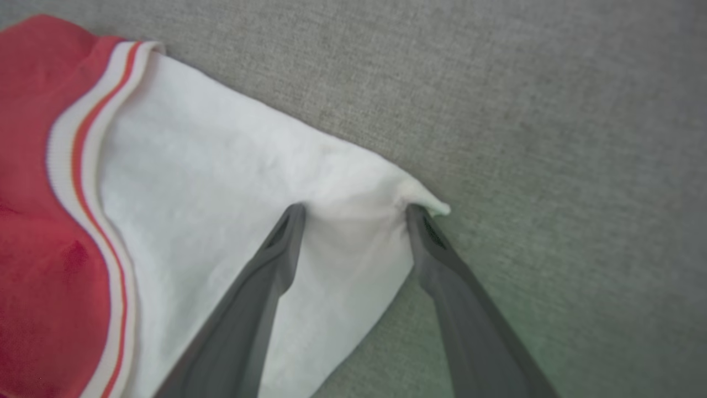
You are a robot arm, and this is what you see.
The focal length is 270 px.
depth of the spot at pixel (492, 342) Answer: roughly 62 millimeters
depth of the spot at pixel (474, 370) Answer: roughly 58 millimeters
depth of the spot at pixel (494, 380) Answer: roughly 54 millimeters
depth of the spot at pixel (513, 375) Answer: roughly 53 millimeters
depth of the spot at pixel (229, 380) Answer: roughly 54 millimeters
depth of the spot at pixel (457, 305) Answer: roughly 73 millimeters
